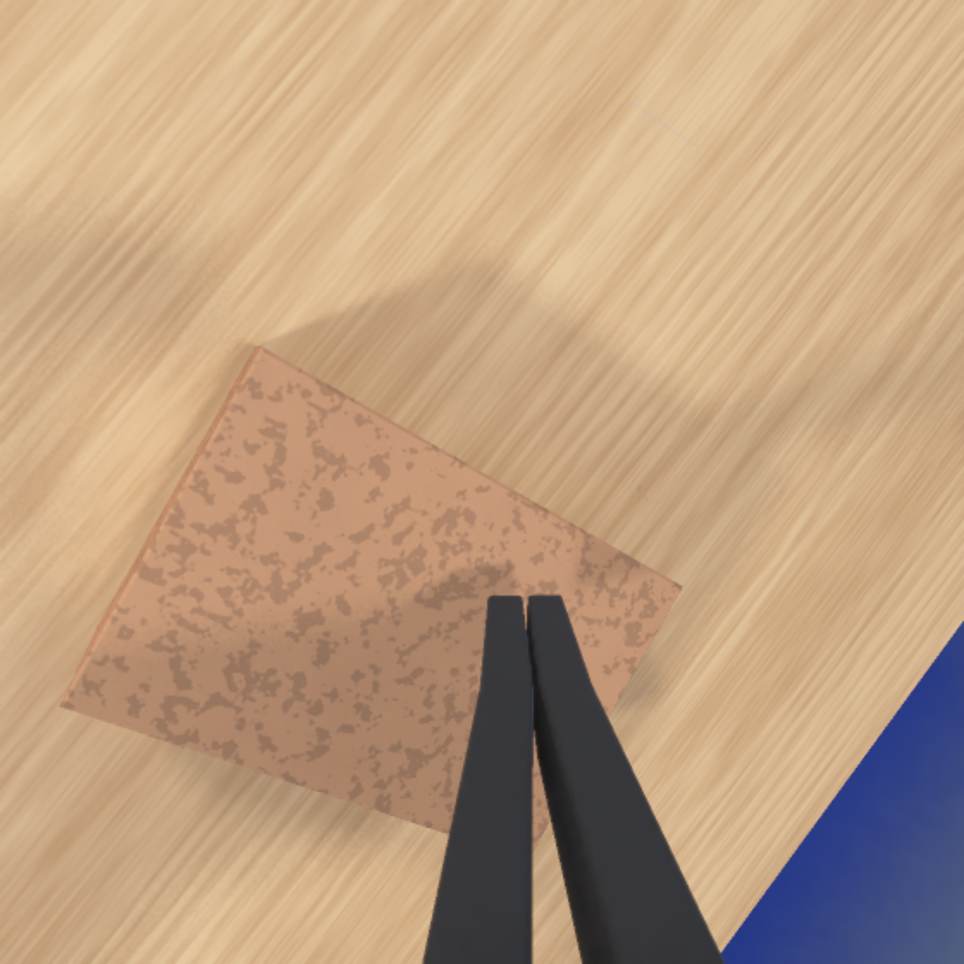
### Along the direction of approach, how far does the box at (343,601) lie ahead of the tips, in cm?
Approx. 1.1 centimetres.

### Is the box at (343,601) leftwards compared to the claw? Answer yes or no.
yes

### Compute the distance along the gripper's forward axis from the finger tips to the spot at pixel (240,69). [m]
The spot at pixel (240,69) is 0.077 metres ahead.

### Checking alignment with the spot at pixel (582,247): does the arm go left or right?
That's right.

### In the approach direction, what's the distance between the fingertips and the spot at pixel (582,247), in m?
0.100 metres along the approach axis.

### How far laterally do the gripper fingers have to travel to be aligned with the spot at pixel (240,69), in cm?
Estimate: 7.1 centimetres to the left.

